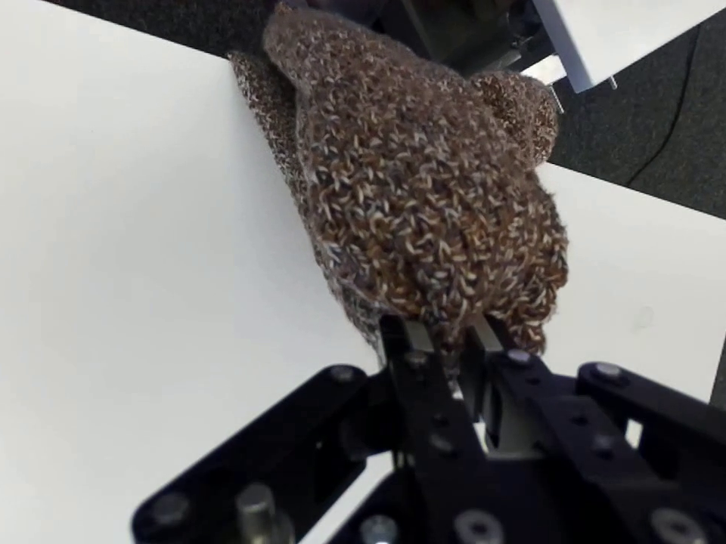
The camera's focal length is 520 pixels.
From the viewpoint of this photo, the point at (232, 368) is 423 millimeters away.
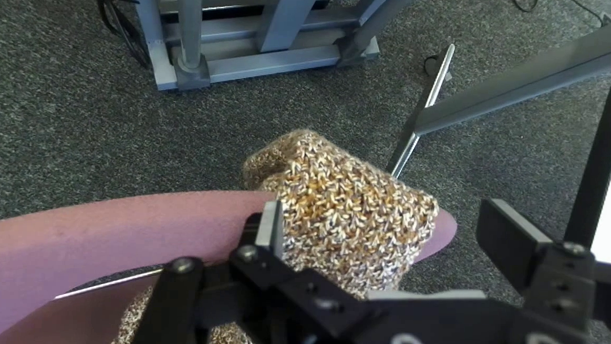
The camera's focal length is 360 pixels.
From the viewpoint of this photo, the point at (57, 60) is 855 millimeters away.
